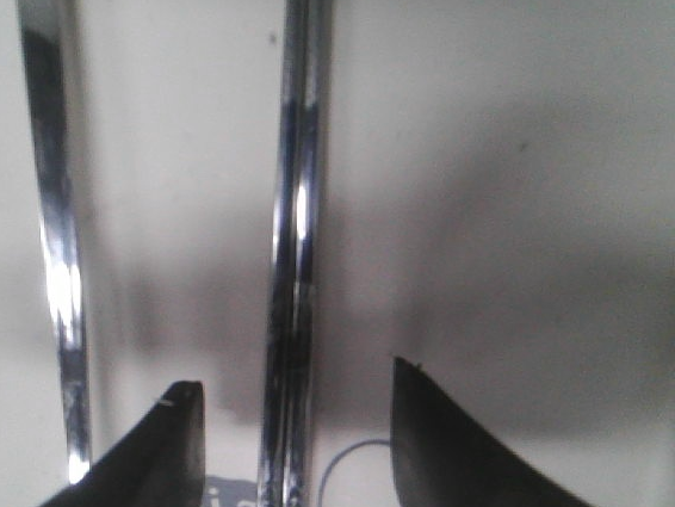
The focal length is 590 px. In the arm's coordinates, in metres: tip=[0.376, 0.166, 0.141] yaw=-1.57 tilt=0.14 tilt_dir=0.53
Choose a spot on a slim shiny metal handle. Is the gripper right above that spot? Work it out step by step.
Slim shiny metal handle: pixel (32, 31)
Spot straight below the gripper: (310, 378)
Gap right in the picture ≈ -0.052 m
Gap up in the picture ≈ 0.076 m
Picture right, in the arm's axes = (cos(yaw), sin(yaw)) = (cos(-1.57), sin(-1.57)) = (0.001, -1.000)
Picture up, in the arm's axes = (-sin(yaw), cos(yaw)) = (1.000, 0.001)
Move = gap right × picture right + gap up × picture up = -0.052 × (0.001, -1.000) + 0.076 × (1.000, 0.001) = (0.076, 0.052) m
New position = tip + move = (0.376, 0.166) + (0.076, 0.052) = (0.452, 0.218) m
Length of the move = √(0.076² + 0.052²) = 0.092 m
Lined up (within 0.02 m)? 0.092 ≥ 0.02, so no
